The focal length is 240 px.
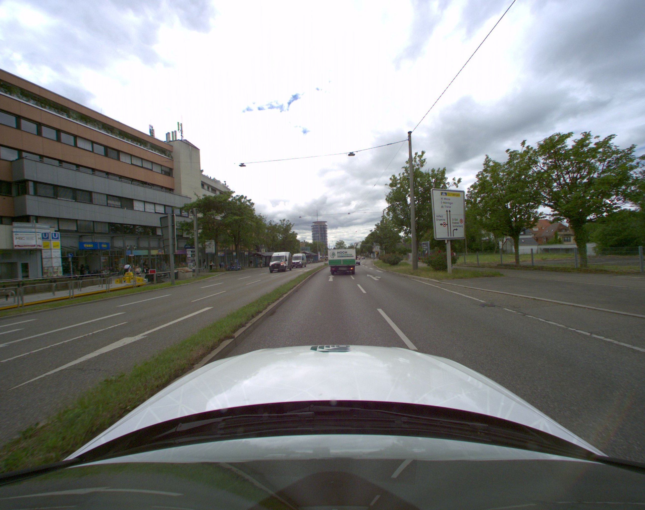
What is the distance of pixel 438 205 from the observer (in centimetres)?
1431

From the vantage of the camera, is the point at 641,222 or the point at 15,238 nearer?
the point at 15,238

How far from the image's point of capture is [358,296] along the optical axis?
29.4 ft

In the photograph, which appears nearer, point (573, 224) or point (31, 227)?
point (573, 224)

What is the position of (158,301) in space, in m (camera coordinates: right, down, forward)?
(-7.37, 2.06, 10.59)

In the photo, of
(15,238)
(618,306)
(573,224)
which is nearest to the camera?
(618,306)

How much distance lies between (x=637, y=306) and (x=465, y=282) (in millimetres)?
5838

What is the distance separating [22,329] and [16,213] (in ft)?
108

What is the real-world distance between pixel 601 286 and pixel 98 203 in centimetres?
4714

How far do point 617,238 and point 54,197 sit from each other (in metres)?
70.5

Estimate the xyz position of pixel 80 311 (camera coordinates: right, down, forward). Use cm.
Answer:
(-946, 220, 927)

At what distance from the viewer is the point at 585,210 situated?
1244 cm

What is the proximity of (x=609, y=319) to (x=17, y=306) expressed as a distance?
2031cm

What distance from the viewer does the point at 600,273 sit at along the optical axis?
11136 mm

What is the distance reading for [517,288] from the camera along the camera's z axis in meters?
8.94

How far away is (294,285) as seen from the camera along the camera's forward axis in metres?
11.4

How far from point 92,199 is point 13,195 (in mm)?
6389

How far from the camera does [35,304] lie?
37.7 feet

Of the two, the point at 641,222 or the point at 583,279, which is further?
the point at 641,222

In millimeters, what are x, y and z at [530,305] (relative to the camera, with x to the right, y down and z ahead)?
(5595, 1423, 6643)

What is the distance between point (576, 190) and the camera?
43.5 ft

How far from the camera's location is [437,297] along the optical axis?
849 centimetres

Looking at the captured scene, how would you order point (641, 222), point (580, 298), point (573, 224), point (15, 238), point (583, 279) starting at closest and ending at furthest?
point (580, 298), point (583, 279), point (573, 224), point (15, 238), point (641, 222)
